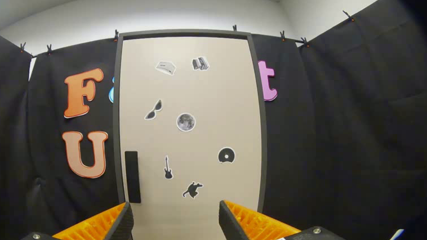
- Euclidean distance the tall beige flat-panelled shoe cabinet at <190, 154> to the spot at <198, 107>: 12.8 cm.
- the tall beige flat-panelled shoe cabinet at <190, 154> distance from viewpoint: 41.4 cm.
- camera depth of the spot at <321, 107>: 109.3 cm.
- lens-to-spot at <133, 81> distance: 40.8 cm.
- 3D distance between the spot at <321, 107> and the spot at <43, 59>: 194.4 cm.
- depth at the spot at <43, 59>: 80.0 cm.
- camera depth of the spot at <160, 48>: 43.8 cm.
- depth margin the spot at <263, 74> over the spot at <198, 107>: 67.1 cm.
